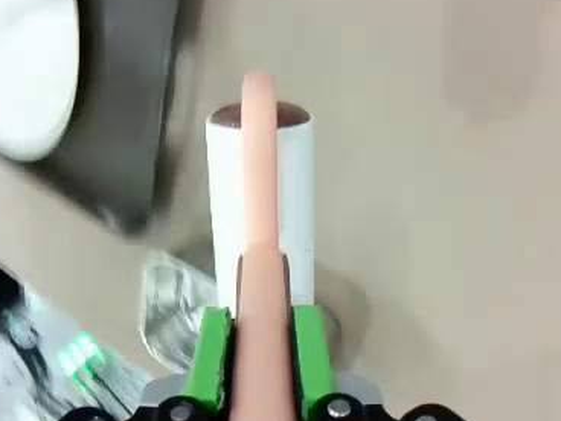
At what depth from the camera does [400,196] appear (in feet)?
1.32

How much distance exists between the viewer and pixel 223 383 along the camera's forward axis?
124mm

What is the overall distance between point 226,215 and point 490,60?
227 mm

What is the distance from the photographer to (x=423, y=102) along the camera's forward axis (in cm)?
36.7

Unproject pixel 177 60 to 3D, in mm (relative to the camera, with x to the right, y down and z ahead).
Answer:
(-87, -128, 452)

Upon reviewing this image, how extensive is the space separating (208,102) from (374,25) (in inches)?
6.25

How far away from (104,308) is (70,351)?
1.053ft

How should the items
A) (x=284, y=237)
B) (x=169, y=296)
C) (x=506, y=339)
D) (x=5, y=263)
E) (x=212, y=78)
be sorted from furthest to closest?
(x=5, y=263)
(x=169, y=296)
(x=212, y=78)
(x=506, y=339)
(x=284, y=237)

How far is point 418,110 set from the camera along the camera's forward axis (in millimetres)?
371

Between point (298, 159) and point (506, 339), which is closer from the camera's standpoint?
point (298, 159)

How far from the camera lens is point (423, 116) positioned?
372 mm

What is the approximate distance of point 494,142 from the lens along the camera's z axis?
1.158 ft

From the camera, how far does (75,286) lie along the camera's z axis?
650mm

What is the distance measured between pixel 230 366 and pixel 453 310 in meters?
0.32

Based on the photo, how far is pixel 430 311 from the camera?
16.74 inches

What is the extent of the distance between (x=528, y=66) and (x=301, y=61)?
0.539 ft

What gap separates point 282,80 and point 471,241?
186 mm

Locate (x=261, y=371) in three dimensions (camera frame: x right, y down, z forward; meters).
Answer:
(-0.004, 0.038, 0.127)

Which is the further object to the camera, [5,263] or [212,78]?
[5,263]

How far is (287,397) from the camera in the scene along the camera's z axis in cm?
12.1

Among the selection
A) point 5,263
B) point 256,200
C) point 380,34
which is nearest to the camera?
point 256,200

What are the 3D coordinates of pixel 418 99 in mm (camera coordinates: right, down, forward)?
(95, -76, 368)

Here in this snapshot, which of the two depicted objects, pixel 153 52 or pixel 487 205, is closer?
pixel 487 205
